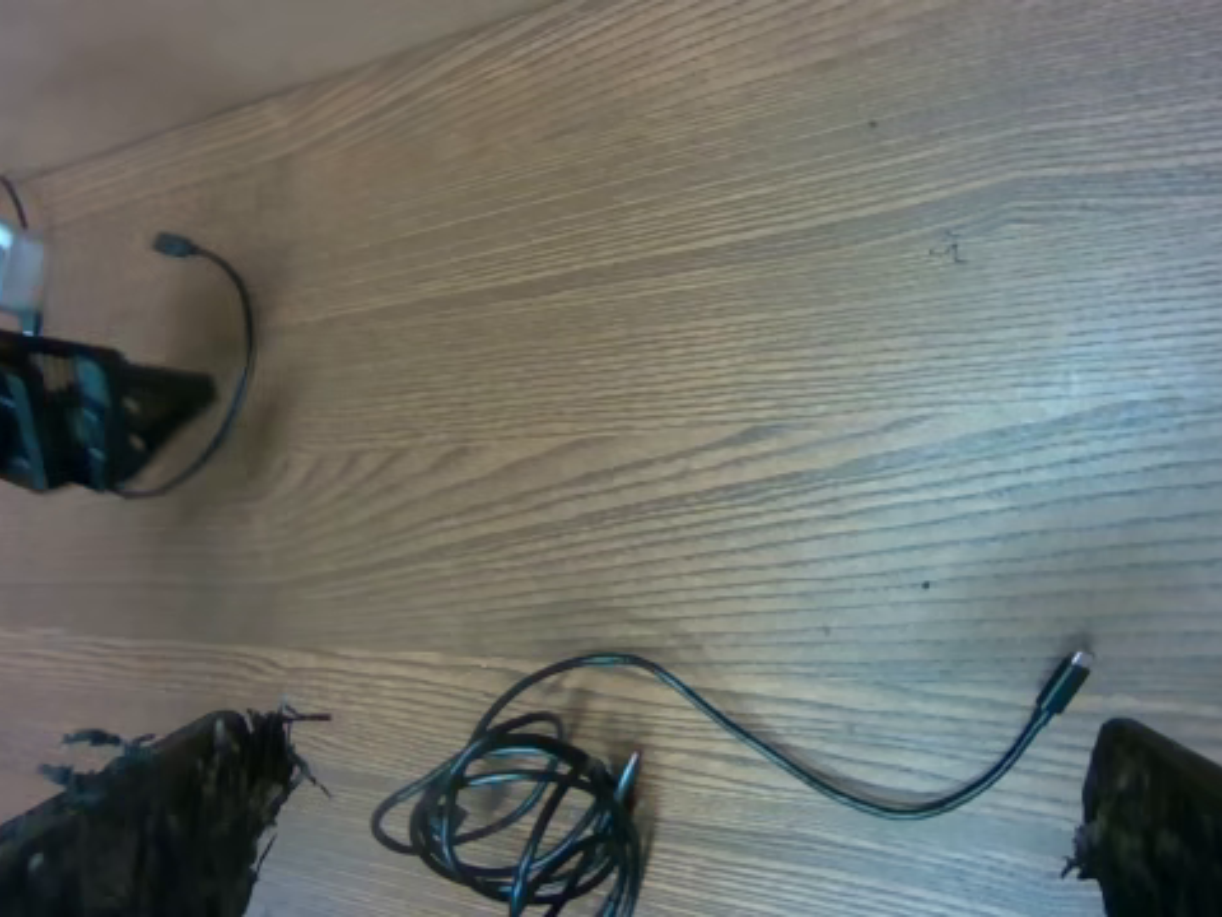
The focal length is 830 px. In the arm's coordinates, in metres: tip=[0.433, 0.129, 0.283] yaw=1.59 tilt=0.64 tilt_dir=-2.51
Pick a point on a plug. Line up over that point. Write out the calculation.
Plug: at (1065, 683)
Going straight down, the gripper lands at: (953, 585)
Error right in the image ≈ 0.044 m
Error up in the image ≈ -0.038 m
Image right, in the arm's axes = (cos(yaw), sin(yaw)) = (cos(1.59), sin(1.59)) = (-0.019, 1.000)
Image up, in the arm's axes = (-sin(yaw), cos(yaw)) = (-1.000, -0.019)
Move = error right × image right + error up × image up = 0.044 × (-0.019, 1.000) + (-0.038) × (-1.000, -0.019) = (0.037, 0.045) m
New position = tip + move = (0.433, 0.129) + (0.037, 0.045) = (0.470, 0.174) m
Length of the move = √(0.037² + 0.045²) = 0.058 m
Already lined up (within 0.02 m)? 0.058 ≥ 0.02, so no
